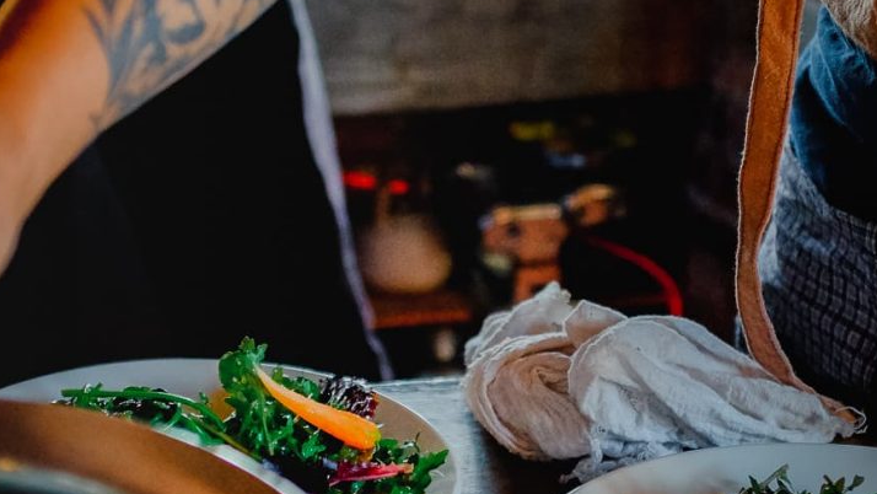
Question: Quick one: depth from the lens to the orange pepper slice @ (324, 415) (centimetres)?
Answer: 120.0 centimetres

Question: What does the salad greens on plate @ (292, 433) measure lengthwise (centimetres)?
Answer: 20.7 centimetres

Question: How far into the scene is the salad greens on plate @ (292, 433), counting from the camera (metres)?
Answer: 1.197 metres

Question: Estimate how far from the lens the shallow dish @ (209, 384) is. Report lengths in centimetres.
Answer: 128.6 centimetres

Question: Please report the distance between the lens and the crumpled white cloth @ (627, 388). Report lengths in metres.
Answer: 1.188 metres

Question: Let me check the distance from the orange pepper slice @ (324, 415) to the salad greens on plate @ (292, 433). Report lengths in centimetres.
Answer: 2.1 centimetres

